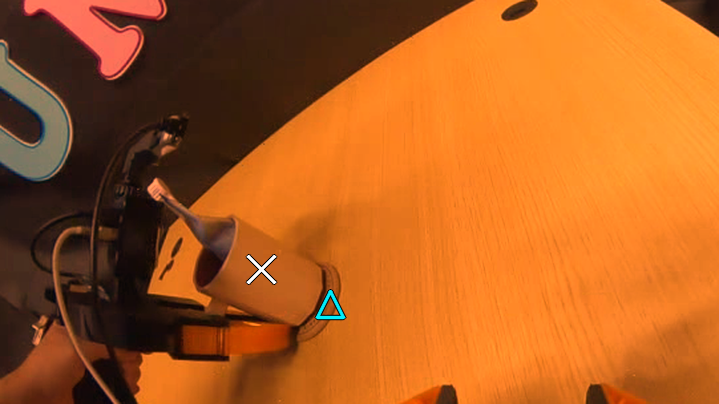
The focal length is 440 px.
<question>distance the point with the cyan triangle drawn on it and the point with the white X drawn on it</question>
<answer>7.6 cm</answer>
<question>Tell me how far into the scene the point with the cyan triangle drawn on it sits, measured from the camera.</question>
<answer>38.6 cm</answer>
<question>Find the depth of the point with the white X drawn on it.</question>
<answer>35.9 cm</answer>
